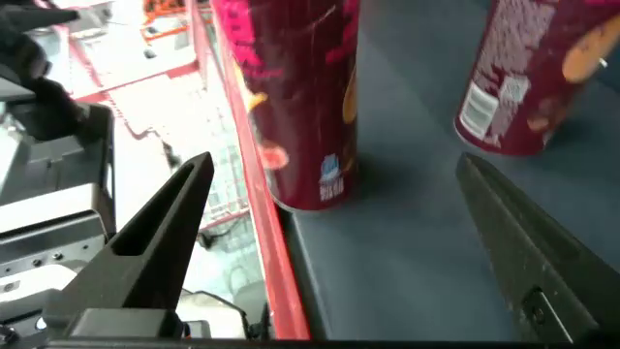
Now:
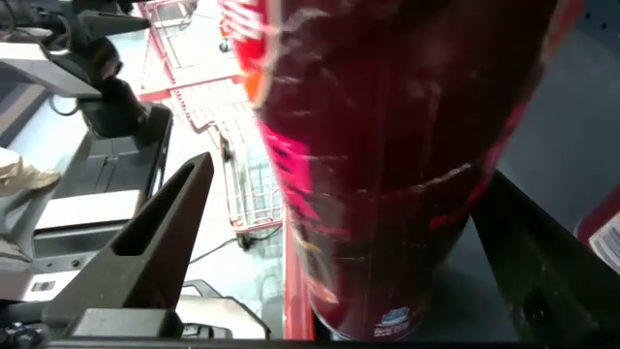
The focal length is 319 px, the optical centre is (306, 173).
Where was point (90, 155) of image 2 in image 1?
[30, 160]
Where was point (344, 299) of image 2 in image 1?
[292, 153]
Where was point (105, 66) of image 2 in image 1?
[32, 63]
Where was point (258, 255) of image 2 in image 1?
[221, 250]
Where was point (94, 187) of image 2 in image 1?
[42, 189]
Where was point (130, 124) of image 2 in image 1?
[68, 124]
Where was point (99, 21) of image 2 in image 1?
[25, 16]
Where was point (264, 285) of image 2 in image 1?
[232, 277]
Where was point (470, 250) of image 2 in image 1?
[382, 142]
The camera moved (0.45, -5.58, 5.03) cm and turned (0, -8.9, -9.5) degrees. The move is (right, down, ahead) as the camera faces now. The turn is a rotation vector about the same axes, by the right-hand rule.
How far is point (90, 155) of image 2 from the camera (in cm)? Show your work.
Same point in image 1: (30, 160)
Lens distortion: small
Corrected for the turn = (30, 160) rotated by (0, 8.9, 9.5) degrees = (112, 125)
Parallax in y = 125 − 155 = -30 px
Pixels from centre = 125 − 173 = -48 px
Depth = (focal length × move down − pixels from centre × move ahead) / parallax = (319 × (-5.58) − (-48) × 5.03) / (-30) = (-1780.02 − (-241.44)) / (-30) = -1538.58 / (-30) = 51.3 cm
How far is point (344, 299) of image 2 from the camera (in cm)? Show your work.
Same point in image 1: (292, 153)
Lens distortion: small
Corrected for the turn = (292, 153) rotated by (0, 8.9, 9.5) degrees = (345, 155)
Parallax in y = 155 − 299 = -144 px
Pixels from centre = 155 − 173 = -18 px
Depth = (focal length × move down − pixels from centre × move ahead) / parallax = (319 × (-5.58) − (-18) × 5.03) / (-144) = (-1780.02 − (-90.54)) / (-144) = -1689.48 / (-144) = 11.7 cm
